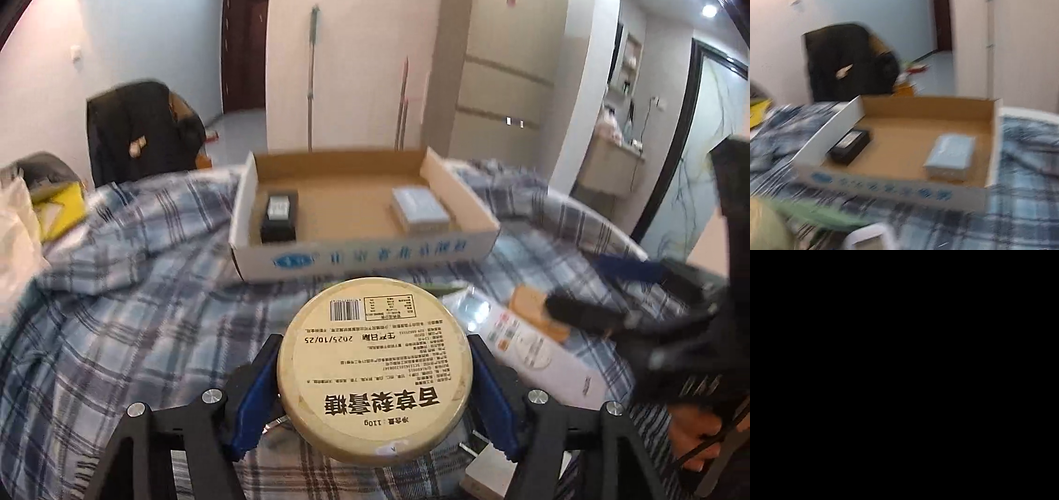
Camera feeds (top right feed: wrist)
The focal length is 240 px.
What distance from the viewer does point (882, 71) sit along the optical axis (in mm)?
1509

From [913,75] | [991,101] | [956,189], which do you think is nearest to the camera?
[956,189]

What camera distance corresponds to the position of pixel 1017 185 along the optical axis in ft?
0.791

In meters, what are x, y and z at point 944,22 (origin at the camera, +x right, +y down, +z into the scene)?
(0.653, -1.902, 4.096)

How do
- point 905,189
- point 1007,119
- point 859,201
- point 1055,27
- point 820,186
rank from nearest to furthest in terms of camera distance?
point 905,189 < point 859,201 < point 820,186 < point 1007,119 < point 1055,27

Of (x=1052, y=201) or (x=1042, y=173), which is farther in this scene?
(x=1042, y=173)

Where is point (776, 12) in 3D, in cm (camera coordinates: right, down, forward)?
(-104.0, -97.4, 163.2)

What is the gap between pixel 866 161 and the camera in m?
0.318

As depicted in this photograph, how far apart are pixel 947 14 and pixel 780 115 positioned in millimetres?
4145

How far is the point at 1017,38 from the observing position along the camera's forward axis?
54.63 inches

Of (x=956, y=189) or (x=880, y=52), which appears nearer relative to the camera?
(x=956, y=189)

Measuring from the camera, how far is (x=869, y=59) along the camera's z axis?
1480mm

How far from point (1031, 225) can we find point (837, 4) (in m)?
2.575

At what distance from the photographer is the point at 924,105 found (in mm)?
380

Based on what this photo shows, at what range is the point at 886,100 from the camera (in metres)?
0.400

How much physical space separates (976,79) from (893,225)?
1591 millimetres

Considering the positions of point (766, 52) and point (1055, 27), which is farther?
point (766, 52)

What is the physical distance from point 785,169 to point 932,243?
261 mm

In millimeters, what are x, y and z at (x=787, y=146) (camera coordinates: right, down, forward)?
(-203, 28, 384)

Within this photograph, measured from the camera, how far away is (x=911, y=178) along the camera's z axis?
274 millimetres

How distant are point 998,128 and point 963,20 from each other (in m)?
1.470

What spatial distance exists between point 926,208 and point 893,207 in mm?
33

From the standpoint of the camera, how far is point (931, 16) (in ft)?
13.704
